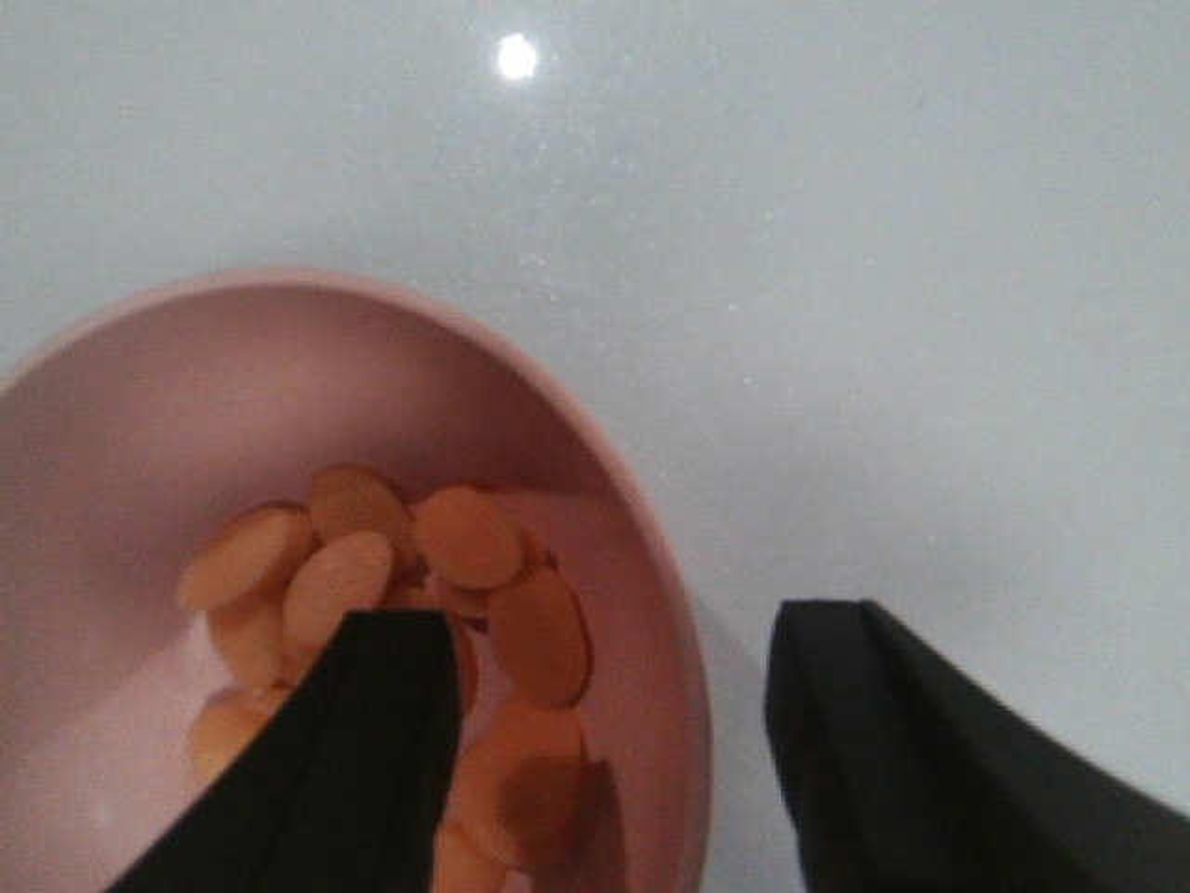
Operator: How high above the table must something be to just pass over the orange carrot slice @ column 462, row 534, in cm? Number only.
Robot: 1.9
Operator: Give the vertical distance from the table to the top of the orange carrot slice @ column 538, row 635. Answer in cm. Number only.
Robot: 1.8
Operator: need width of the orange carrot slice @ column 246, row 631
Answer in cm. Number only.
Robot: 1.3
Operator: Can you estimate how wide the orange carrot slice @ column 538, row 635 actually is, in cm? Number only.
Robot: 1.7
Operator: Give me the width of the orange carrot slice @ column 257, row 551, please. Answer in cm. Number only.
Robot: 1.5
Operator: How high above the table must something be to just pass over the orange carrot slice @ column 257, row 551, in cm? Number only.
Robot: 1.6
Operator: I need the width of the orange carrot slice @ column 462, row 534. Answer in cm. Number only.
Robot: 2.2
